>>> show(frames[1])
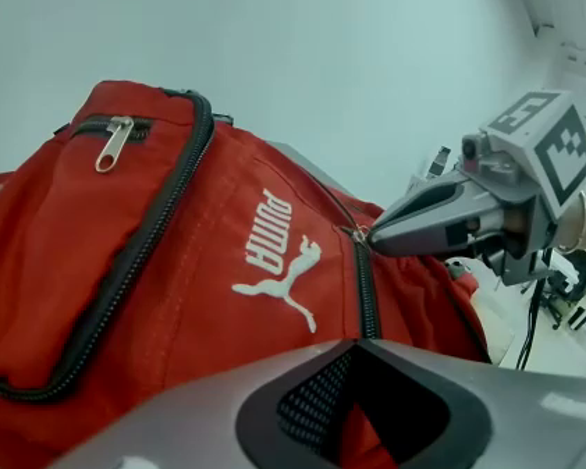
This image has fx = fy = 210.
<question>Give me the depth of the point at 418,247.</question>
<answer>About 13.1 centimeters</answer>
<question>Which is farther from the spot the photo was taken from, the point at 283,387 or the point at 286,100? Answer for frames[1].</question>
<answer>The point at 286,100</answer>
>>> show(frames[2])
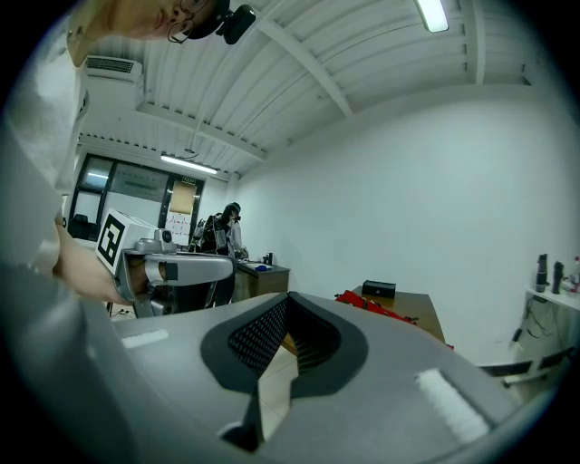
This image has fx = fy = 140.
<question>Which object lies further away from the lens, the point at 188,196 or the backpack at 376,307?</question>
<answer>The point at 188,196</answer>
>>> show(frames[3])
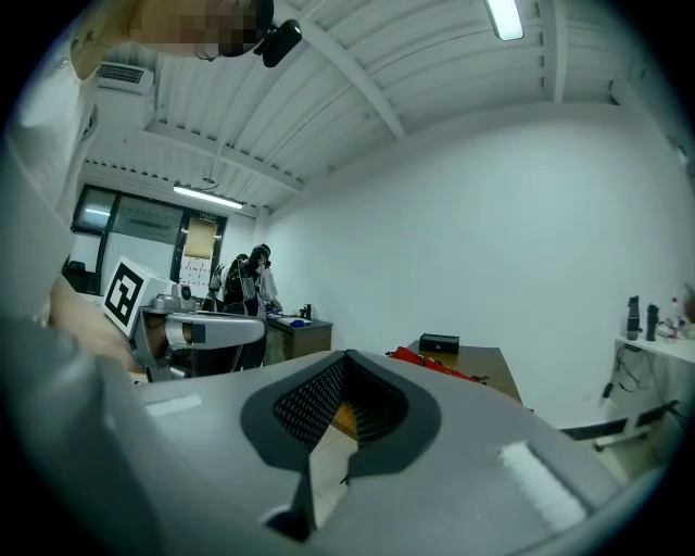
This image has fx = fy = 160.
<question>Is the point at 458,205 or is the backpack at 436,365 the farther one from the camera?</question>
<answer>The point at 458,205</answer>
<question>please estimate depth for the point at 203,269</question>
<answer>About 284.5 centimeters</answer>
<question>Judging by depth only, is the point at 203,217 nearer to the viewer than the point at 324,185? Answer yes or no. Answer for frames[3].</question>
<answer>No</answer>
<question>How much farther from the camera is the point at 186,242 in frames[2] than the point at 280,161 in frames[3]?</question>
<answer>115.8 centimeters</answer>
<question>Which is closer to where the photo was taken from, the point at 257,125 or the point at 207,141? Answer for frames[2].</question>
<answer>The point at 257,125</answer>
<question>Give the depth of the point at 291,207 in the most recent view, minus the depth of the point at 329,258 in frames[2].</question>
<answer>127.4 centimeters</answer>
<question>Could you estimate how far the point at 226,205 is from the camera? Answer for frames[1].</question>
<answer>About 14.0 centimeters</answer>
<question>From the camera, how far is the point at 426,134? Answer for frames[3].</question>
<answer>About 125.3 centimeters</answer>
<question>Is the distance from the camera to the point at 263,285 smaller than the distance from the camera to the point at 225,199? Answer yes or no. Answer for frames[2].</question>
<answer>Yes</answer>
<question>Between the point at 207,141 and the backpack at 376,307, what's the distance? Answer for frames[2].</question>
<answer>About 328.8 centimeters</answer>
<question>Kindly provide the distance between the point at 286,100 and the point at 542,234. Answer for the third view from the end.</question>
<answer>About 94.2 centimeters</answer>
